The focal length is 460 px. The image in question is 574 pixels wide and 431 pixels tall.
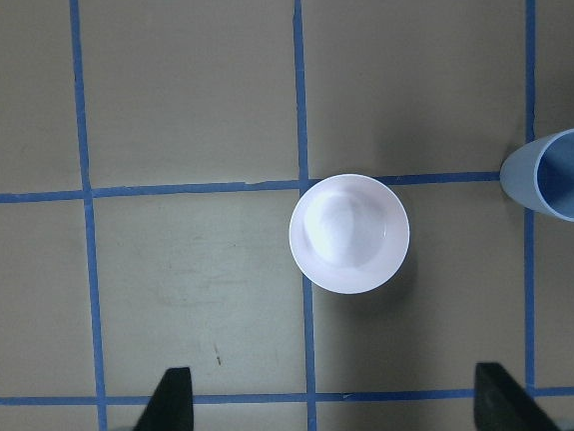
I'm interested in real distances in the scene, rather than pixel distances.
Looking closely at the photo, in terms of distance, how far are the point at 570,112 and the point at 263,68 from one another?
0.327 m

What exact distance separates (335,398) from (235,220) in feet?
0.746

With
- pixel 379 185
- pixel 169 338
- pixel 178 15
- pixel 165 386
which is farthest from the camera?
pixel 169 338

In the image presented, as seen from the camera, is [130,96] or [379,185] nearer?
[379,185]

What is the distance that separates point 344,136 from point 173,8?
228mm

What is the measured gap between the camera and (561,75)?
475mm

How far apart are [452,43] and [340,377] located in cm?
37.8

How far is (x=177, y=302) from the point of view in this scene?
1.703ft

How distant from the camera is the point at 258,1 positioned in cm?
48.5

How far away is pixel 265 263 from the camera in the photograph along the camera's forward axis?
0.510 metres

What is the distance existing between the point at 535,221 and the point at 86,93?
1.650 feet

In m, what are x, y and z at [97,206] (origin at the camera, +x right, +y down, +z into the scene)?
(-0.209, -0.010, 0.515)

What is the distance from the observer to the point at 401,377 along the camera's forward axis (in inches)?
20.16

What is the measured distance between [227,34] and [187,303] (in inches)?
11.62

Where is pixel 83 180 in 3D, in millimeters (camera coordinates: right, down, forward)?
(-224, -39, 513)

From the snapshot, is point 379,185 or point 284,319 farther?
point 284,319

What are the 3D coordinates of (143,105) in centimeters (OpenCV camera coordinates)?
(-15.6, -11.9, 50.2)

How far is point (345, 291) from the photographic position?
0.464m

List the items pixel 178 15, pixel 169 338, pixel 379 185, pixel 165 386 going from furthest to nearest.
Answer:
pixel 169 338 > pixel 178 15 > pixel 379 185 > pixel 165 386

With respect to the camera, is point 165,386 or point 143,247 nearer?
point 165,386

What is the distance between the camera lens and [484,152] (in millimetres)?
486

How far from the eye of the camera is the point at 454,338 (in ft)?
1.656

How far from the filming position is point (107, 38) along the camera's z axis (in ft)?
1.635
